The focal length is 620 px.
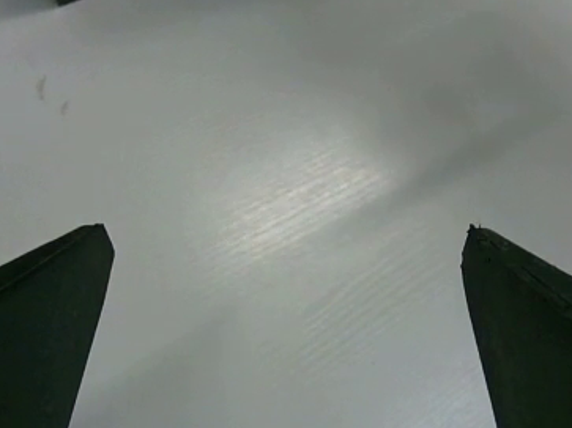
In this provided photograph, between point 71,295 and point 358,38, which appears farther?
point 358,38

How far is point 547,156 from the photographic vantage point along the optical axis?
16.07 inches

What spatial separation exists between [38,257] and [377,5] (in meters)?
0.328

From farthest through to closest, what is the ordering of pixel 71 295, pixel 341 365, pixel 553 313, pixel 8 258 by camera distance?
pixel 341 365
pixel 8 258
pixel 71 295
pixel 553 313

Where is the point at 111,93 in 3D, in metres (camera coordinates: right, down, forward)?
(-0.100, -0.069, 0.353)

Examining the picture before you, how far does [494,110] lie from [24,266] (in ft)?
1.156

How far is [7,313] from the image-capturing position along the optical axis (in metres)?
0.104

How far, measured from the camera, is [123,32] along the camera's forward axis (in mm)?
359

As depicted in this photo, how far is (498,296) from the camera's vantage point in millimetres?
122

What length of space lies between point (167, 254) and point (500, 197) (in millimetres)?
213

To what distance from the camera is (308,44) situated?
382mm

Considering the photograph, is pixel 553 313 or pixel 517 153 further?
pixel 517 153

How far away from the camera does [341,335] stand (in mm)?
363

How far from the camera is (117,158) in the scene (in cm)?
34.9

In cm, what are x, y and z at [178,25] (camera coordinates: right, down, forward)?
(-6.4, -11.3, 36.6)

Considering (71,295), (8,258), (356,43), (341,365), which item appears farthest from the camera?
(356,43)

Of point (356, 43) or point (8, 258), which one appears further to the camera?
point (356, 43)

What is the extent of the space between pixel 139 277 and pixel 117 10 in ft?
0.515

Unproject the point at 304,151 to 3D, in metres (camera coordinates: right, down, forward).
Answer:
(0.012, -0.038, 0.373)

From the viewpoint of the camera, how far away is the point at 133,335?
340 mm

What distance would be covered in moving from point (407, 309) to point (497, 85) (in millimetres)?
163

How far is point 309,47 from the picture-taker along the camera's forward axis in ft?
1.253

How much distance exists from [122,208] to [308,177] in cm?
10.9
